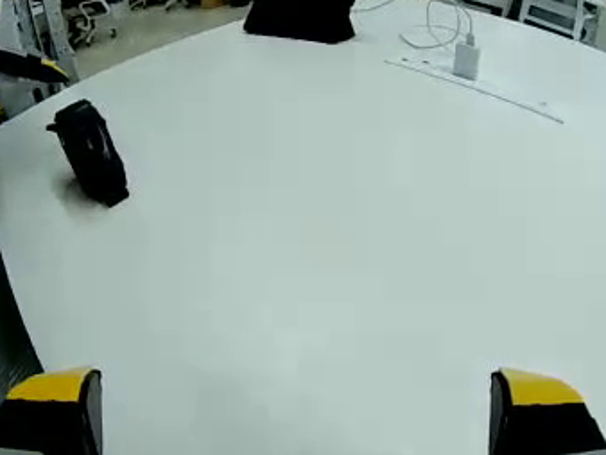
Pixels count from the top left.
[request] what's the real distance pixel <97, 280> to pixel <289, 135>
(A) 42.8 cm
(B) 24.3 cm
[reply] (B) 24.3 cm
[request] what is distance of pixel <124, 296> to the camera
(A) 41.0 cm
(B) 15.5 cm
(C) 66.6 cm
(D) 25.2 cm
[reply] (D) 25.2 cm
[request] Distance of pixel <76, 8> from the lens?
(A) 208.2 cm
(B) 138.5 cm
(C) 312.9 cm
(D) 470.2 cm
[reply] (C) 312.9 cm
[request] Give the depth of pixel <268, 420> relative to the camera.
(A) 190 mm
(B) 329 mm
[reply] (A) 190 mm
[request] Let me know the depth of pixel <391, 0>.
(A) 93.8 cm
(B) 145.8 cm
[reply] (A) 93.8 cm
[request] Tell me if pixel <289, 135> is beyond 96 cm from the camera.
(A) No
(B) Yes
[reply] (A) No
